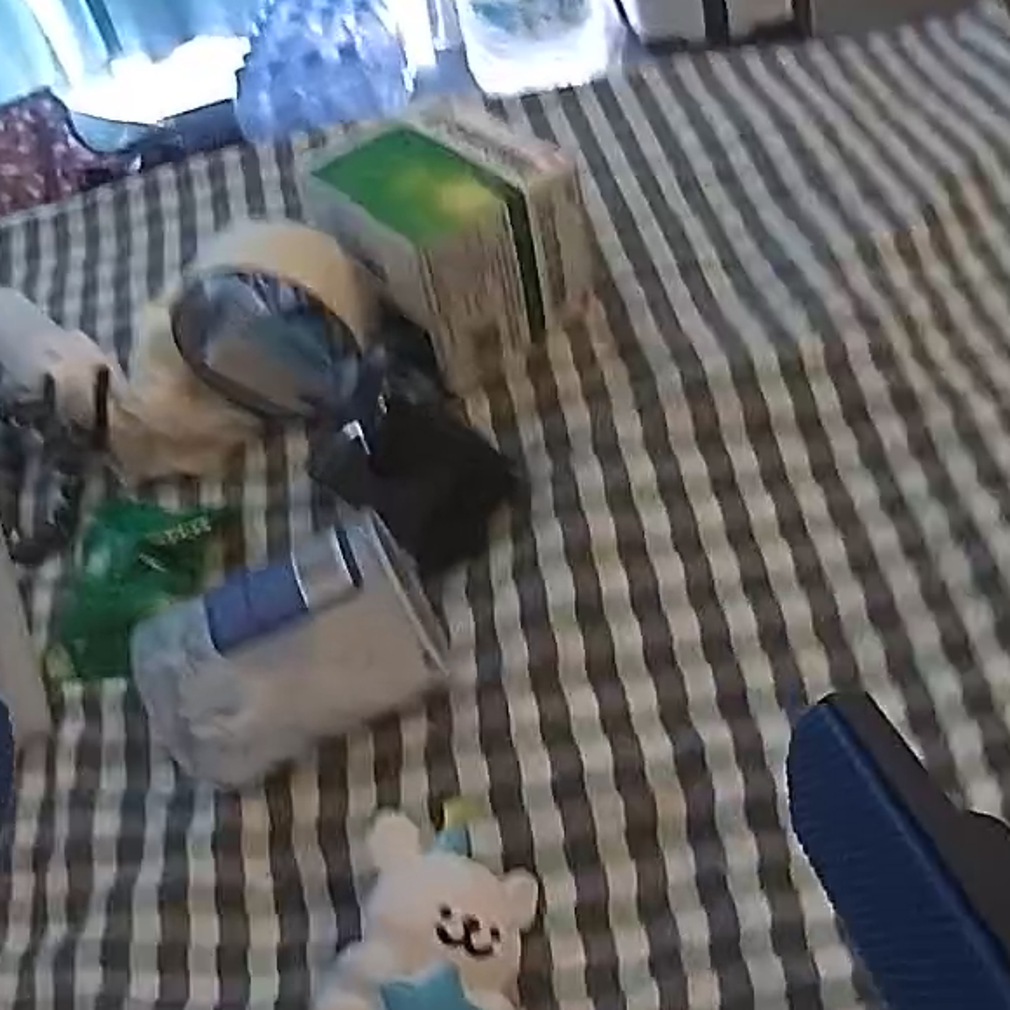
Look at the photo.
From the camera's view, the space between the white bear toy and the jar lies on which side of the jar, right or left?
=> right
If the white bear toy is tapped gently on its left side as the camera sees it, so it shifts a bit, are the jar and the white bear toy further apart or closer together afterwards?
=> further apart
